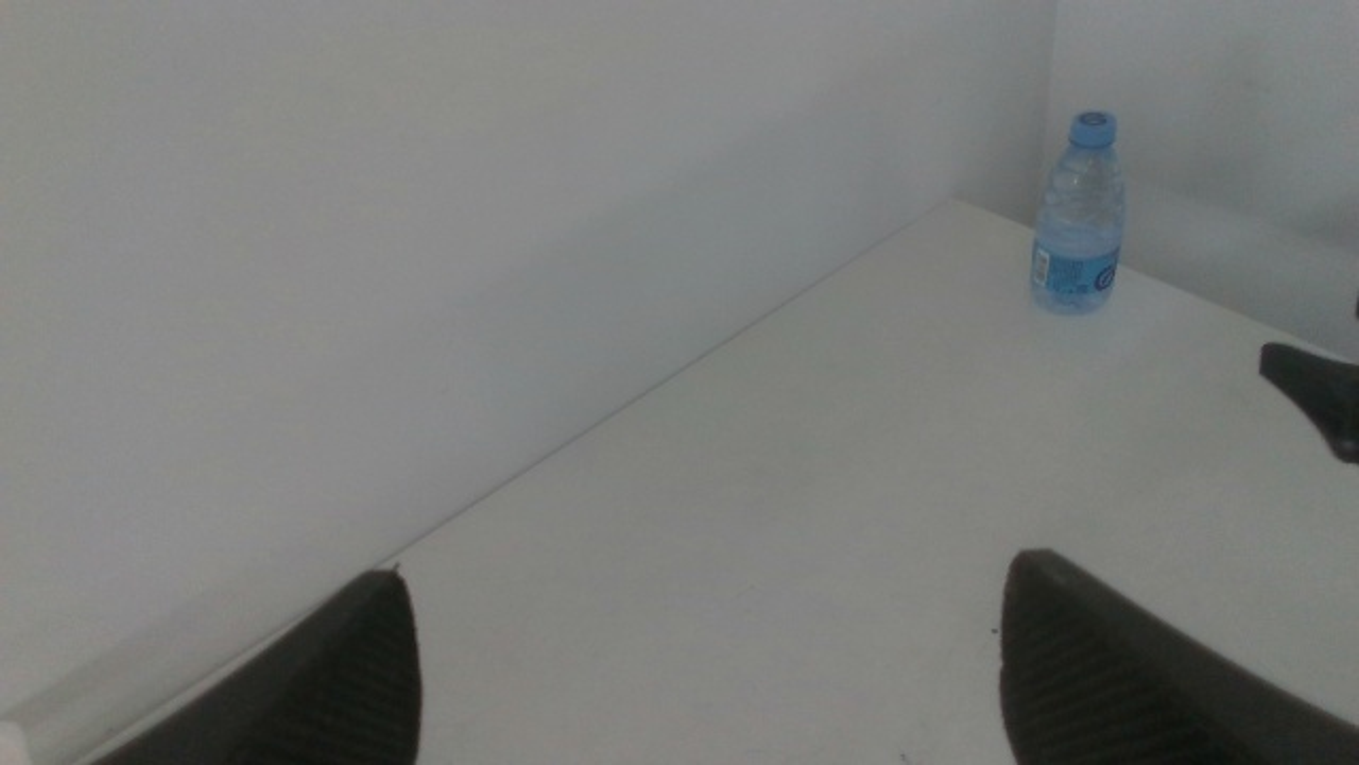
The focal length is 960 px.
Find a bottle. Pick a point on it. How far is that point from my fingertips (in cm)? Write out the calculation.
Where the fingertips would meet: at (712, 633), depth: about 11.9 cm
Bottle: at (1077, 232), depth: about 75.1 cm
Ahead = object depth - fingertip depth = 75.1 - 11.9 = 63.2 cm
Right of the fingertips: about 30.4 cm
Down from the fingertips: about -14.8 cm
Distance = sqrt(ahead^2 + right^2 + down^2) = sqrt(63.2^2 + 30.4^2 + (-14.8)^2) = 71.7 cm
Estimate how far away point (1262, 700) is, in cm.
8.2
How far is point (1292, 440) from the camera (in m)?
0.66
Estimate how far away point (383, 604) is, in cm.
10.5
